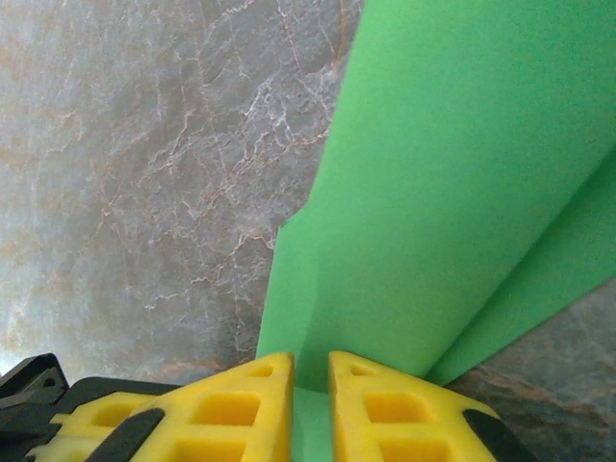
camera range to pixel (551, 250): 6.3 centimetres
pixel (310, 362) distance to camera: 9.8 centimetres
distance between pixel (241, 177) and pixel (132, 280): 10.4 centimetres
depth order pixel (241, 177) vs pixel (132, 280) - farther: pixel (132, 280)
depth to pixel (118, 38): 19.8 centimetres
